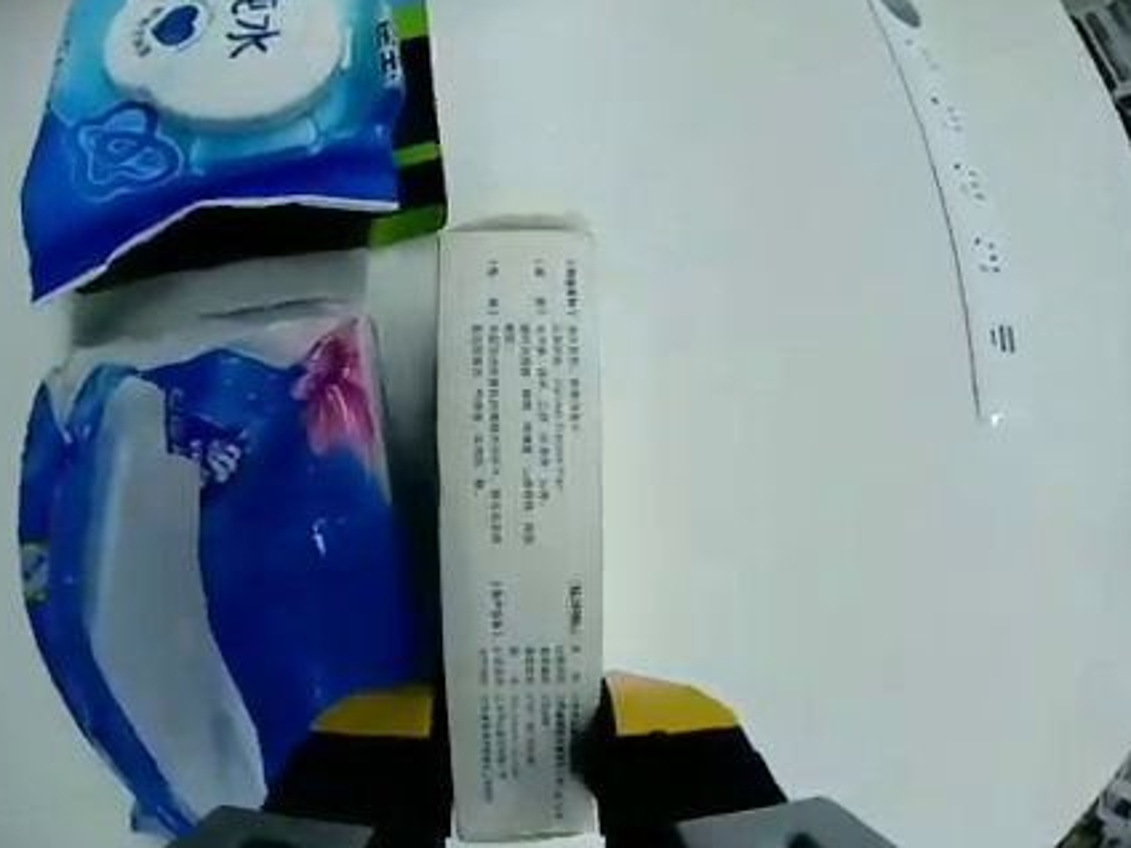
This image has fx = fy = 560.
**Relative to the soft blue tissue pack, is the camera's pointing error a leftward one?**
No.

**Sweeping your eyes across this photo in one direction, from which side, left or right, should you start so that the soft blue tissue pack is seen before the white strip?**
Left.

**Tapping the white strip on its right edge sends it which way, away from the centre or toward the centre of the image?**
Toward the centre.

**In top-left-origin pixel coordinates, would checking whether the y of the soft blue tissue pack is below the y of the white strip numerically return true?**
No.

